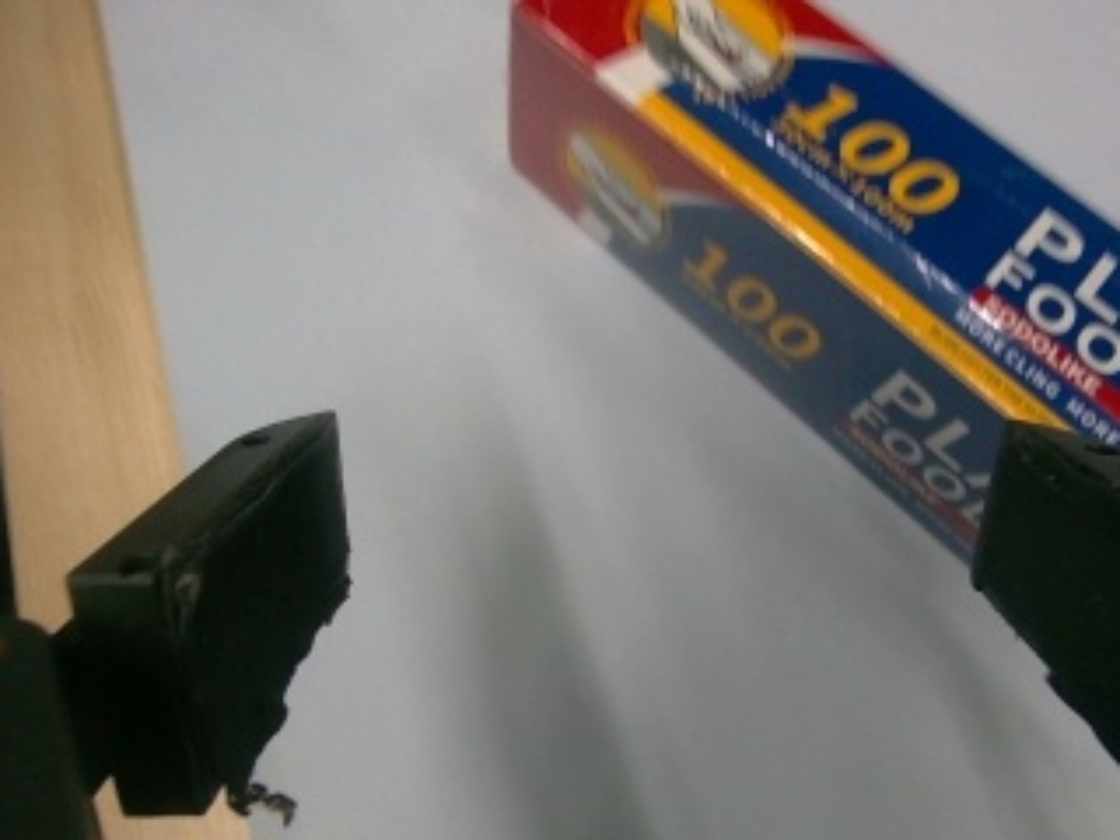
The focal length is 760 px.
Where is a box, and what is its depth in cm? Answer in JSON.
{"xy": [932, 302], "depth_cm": 14.2}
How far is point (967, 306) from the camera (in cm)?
14.1
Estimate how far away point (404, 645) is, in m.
0.166
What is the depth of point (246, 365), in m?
0.185
